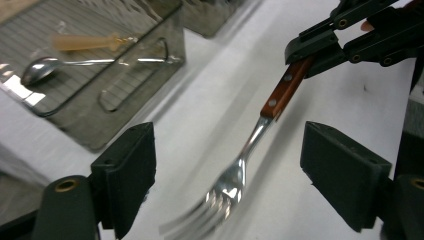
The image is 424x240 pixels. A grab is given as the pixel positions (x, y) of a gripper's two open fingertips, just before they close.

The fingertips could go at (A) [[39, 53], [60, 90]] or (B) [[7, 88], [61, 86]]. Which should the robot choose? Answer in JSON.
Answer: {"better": "A", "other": "slips"}

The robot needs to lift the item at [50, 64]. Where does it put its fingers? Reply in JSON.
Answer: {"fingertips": [[16, 73], [66, 74]]}

